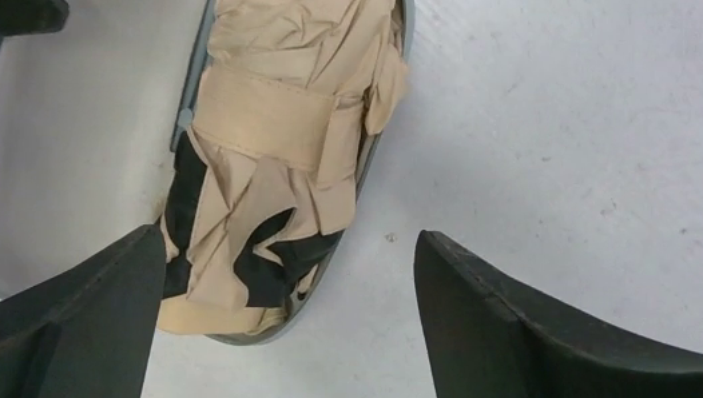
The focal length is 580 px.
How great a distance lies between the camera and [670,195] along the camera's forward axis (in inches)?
10.66

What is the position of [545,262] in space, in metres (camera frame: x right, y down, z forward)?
(0.089, 0.029, 0.280)

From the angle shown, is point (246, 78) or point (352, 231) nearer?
point (246, 78)

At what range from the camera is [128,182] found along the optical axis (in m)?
0.271

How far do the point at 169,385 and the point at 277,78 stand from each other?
185mm

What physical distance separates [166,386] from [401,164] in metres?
0.168

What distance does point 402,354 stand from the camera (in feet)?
0.962

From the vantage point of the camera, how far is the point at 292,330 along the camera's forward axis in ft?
0.954

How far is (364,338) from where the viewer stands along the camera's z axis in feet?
0.956

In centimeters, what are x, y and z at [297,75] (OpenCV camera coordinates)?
(-1.9, -4.3, 19.8)

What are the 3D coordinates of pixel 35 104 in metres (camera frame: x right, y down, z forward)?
(-0.149, -0.044, 0.258)

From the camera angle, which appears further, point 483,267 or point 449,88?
point 449,88

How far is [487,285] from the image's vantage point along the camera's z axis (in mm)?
104

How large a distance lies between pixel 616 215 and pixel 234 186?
17.5 centimetres

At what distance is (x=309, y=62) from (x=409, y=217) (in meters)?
0.103

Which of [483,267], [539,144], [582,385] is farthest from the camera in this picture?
[539,144]

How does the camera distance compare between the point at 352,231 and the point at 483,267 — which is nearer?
the point at 483,267

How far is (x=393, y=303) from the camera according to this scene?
0.286m

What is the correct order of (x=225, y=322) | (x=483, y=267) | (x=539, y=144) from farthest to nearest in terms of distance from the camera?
(x=539, y=144), (x=225, y=322), (x=483, y=267)

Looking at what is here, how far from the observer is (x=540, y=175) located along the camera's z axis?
269 mm

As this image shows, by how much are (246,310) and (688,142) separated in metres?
0.204

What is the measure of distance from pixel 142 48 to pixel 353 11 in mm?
114

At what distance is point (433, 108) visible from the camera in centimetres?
26.1
